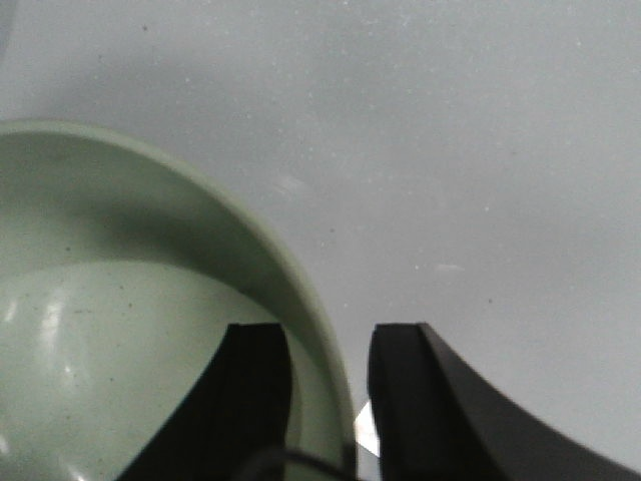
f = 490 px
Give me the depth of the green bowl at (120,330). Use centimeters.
15.0 cm from the camera.
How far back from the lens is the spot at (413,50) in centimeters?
The camera is 15.0 cm from the spot at (413,50).
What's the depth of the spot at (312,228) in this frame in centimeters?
That's 15.6 cm.
